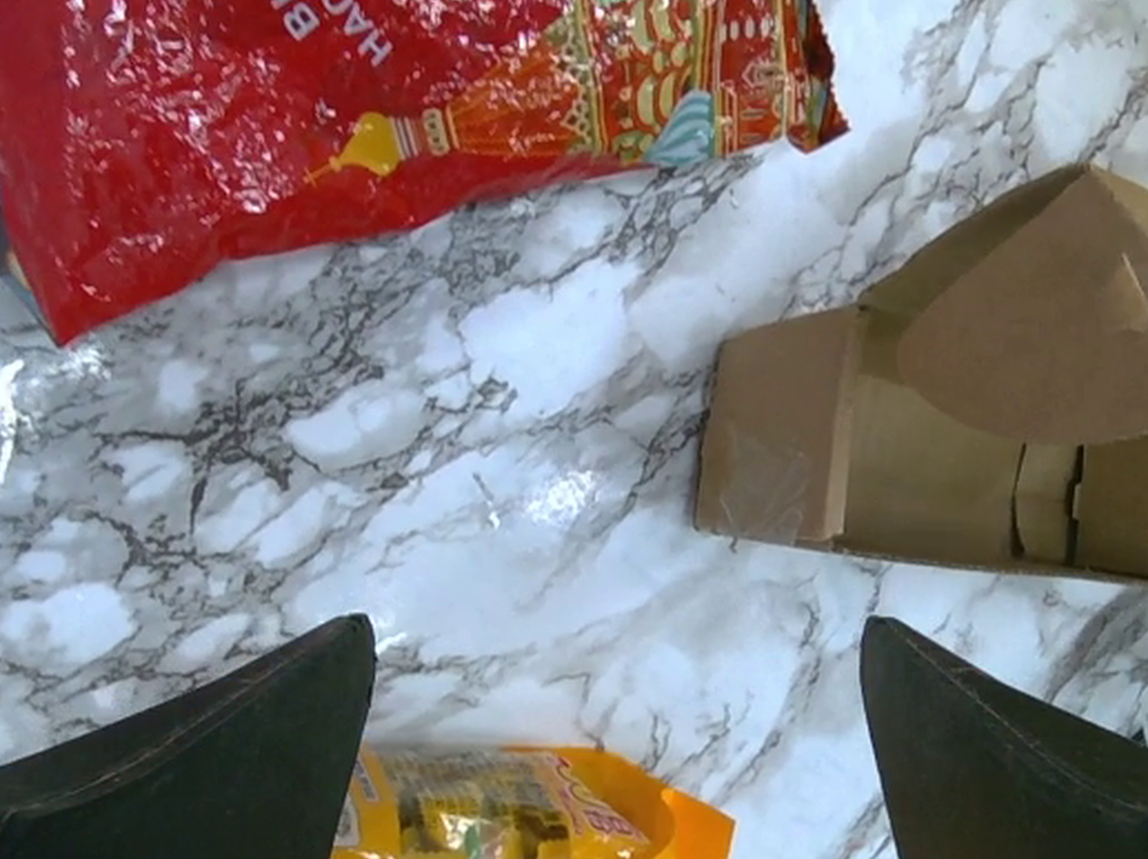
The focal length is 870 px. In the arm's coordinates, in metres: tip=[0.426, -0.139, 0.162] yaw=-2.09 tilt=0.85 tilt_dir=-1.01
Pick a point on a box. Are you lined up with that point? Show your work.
Box: pixel (1040, 400)
Going straight down, the gripper lands at: (418, 527)
Gap right in the image ≈ 0.105 m
Gap up in the image ≈ 0.039 m
Image right, in the arm's axes = (cos(yaw), sin(yaw)) = (cos(-2.09), sin(-2.09)) = (-0.496, -0.868)
Image up, in the arm's axes = (-sin(yaw), cos(yaw)) = (0.868, -0.496)
Move = gap right · image right + gap up · image up = 0.105 · (-0.496, -0.868) + 0.039 · (0.868, -0.496) = (-0.018, -0.110) m
Target = tip + move = (0.426, -0.139) + (-0.018, -0.110) = (0.408, -0.249) m
Length of the move = √((-0.018)² + (-0.110)²) = 0.111 m
Lined up (within 0.02 m)? 0.111 ≥ 0.02, so no
